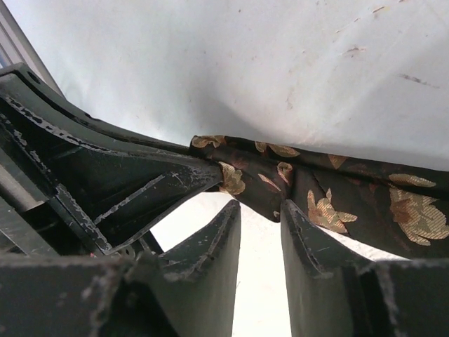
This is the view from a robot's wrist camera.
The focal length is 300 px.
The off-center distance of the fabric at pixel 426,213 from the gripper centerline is 8 centimeters to the right.
